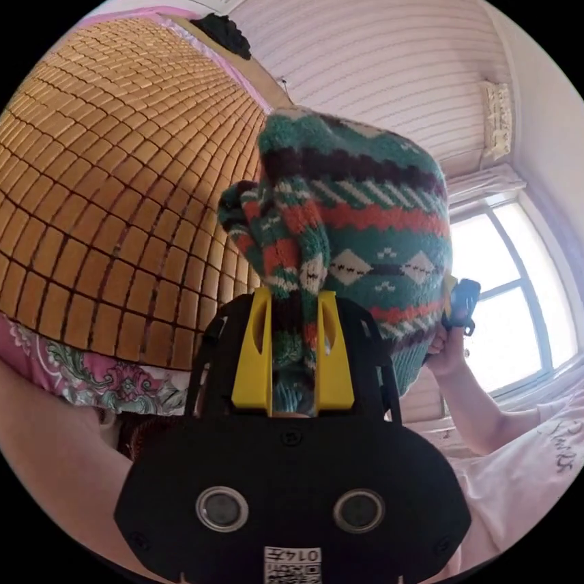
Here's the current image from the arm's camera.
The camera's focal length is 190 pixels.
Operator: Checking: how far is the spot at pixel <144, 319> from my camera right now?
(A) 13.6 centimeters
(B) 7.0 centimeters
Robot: A
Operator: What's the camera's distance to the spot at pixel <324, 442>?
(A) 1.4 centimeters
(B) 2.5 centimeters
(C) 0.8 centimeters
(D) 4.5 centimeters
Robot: D
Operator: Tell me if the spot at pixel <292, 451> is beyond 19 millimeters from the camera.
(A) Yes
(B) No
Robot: A
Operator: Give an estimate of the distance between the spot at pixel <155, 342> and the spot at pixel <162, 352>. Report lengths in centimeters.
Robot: 1.0 centimeters
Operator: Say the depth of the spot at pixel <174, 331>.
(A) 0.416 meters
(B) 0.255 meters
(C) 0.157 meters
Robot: C
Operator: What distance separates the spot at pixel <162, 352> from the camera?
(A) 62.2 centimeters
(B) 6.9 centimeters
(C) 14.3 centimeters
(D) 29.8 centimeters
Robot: C
